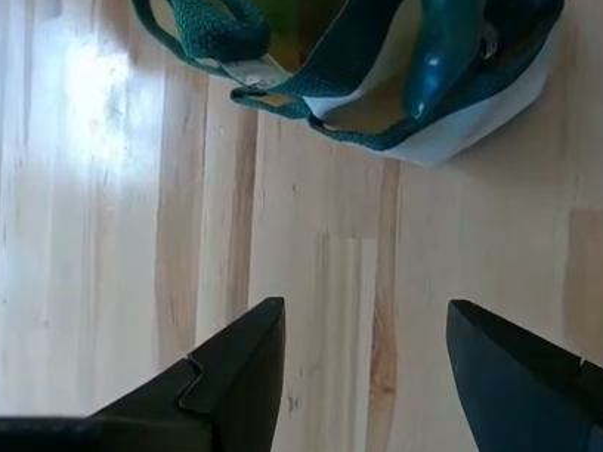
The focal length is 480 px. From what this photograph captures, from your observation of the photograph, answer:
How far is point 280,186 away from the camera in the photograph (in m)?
0.31

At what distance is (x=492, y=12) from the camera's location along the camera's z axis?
5.23 inches

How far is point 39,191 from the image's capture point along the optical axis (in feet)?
1.46

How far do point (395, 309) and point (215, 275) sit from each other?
0.13 meters

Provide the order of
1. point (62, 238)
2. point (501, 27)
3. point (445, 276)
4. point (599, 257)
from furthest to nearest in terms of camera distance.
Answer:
point (62, 238) → point (445, 276) → point (599, 257) → point (501, 27)

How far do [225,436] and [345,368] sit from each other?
22.2 cm

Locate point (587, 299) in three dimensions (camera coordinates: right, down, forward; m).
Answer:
(0.132, 0.034, 0.214)

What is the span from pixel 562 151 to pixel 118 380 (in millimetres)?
349

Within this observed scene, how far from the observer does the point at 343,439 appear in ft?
0.90

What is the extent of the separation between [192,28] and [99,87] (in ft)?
0.98

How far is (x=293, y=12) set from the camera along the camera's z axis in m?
0.16

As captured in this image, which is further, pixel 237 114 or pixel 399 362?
pixel 237 114

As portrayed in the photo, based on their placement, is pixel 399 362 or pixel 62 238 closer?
pixel 399 362

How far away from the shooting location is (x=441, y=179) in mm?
253

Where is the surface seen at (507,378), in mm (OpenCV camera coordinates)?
(33, 25, 75)

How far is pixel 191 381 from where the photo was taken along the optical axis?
68 mm

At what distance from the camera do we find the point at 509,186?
0.23 metres

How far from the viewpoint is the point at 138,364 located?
36.9cm

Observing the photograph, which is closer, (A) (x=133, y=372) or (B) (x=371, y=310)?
(B) (x=371, y=310)

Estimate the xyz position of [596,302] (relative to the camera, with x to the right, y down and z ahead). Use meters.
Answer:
(0.135, 0.035, 0.212)

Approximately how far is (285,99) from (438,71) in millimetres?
49

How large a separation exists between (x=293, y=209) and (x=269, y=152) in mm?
41

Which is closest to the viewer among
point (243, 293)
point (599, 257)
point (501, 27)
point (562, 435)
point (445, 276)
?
point (562, 435)
